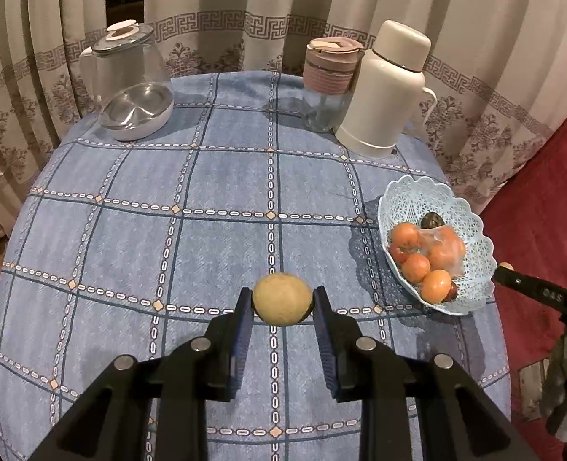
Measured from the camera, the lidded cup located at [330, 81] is 35.7 cm away.
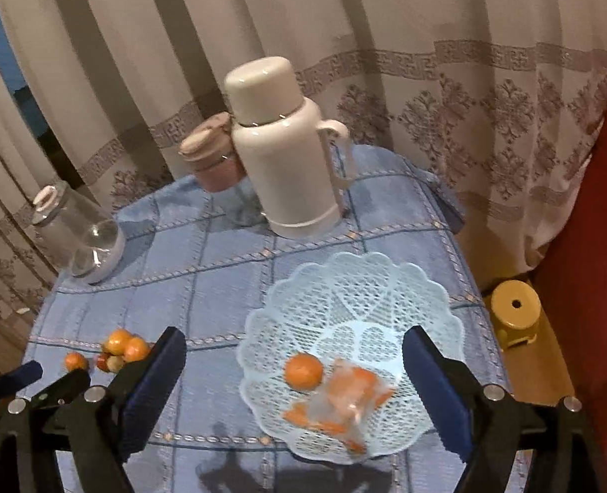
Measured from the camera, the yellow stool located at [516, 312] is 81.2 cm away.
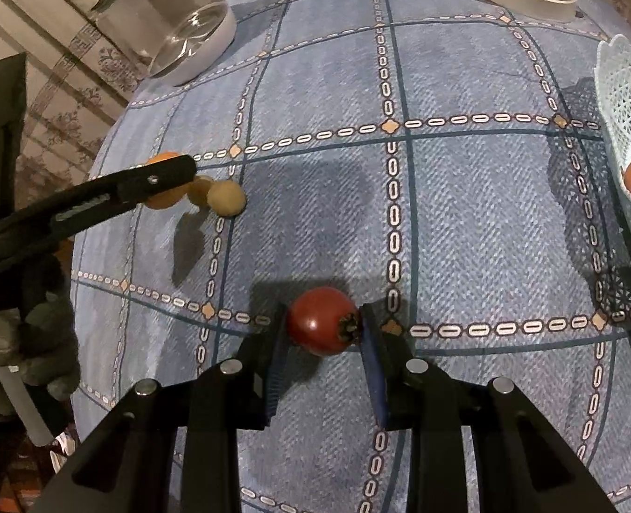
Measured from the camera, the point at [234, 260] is 19.6 cm away.
